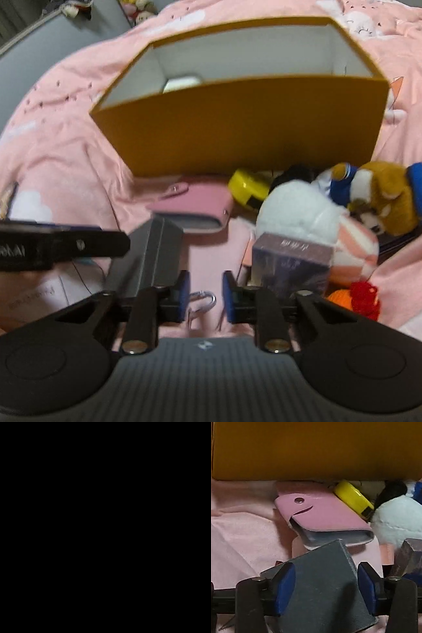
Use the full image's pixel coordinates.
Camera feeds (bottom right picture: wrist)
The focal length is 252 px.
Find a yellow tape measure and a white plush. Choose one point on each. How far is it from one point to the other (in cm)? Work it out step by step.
Yellow tape measure: pixel (353, 494), depth ≈ 26.7 cm
White plush: pixel (407, 520), depth ≈ 25.2 cm
Difference in the image plane ≈ 6.1 cm
Depth difference = 26.7 − 25.2 = 1.5 cm
Total distance = √(difference in the image plane² + depth difference²) = √(6.1² + 1.5²) = 6.3 cm
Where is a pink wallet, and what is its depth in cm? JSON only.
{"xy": [326, 516], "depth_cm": 23.1}
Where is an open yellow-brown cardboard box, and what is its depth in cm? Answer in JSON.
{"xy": [326, 439], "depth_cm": 22.0}
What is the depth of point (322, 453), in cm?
23.8
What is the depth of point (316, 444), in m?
0.22
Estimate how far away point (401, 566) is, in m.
0.23
